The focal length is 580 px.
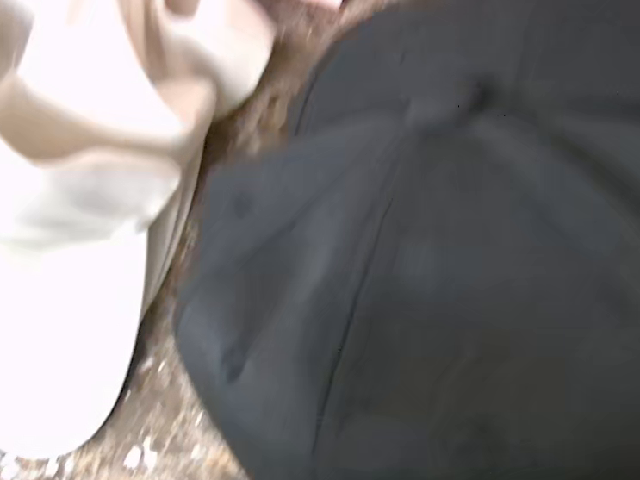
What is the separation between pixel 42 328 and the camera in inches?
12.14

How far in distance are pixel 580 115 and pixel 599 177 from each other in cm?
1.7

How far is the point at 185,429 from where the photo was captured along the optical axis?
0.858 ft

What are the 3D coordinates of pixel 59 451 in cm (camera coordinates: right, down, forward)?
(-13.7, 10.4, 29.6)

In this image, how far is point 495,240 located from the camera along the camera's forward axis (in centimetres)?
11.7

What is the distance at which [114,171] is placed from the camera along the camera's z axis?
0.753 feet

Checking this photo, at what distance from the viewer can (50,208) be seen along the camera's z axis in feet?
0.715

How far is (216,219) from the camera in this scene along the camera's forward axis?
177 mm

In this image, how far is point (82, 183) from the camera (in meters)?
0.220

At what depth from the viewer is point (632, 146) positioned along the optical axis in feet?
0.384

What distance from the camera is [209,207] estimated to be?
0.184m

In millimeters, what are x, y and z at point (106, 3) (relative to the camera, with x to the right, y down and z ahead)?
(-84, -84, 251)

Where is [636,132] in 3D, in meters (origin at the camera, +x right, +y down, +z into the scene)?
(0.064, -0.019, 0.118)
